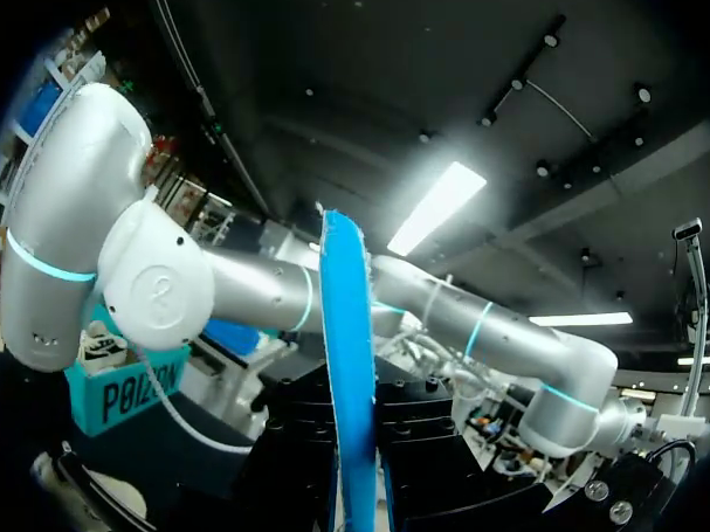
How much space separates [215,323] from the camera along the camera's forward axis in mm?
1291

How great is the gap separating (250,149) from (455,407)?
15.204 feet

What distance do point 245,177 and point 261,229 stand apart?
3.589 metres

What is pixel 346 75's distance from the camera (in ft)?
6.859

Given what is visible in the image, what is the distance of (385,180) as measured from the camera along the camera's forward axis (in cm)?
359.2

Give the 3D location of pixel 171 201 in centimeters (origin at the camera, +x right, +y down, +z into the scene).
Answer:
(-295.8, -105.6, 307.0)

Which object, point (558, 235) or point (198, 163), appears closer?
point (558, 235)

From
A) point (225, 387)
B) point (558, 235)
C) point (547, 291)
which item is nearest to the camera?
point (225, 387)

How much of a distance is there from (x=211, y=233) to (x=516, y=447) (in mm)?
5142

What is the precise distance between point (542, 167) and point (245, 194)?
5977 mm

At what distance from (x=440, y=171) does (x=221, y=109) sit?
314.0 cm

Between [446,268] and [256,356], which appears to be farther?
[446,268]

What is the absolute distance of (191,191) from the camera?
140.71 inches

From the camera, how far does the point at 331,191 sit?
4.742m

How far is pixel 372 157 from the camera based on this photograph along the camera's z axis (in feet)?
10.175

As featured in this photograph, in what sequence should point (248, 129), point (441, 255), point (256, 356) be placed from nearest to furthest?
point (256, 356)
point (248, 129)
point (441, 255)

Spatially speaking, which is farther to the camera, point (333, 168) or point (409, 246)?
point (333, 168)

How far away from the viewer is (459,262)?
15.268ft

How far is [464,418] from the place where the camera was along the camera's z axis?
5.363 ft

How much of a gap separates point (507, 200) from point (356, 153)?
2091 millimetres

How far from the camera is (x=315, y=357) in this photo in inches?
81.28

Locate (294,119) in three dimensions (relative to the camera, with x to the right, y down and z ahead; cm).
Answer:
(-90.3, -214.6, 309.0)

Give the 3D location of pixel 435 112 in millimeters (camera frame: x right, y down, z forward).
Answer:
(810, -1582, 2085)
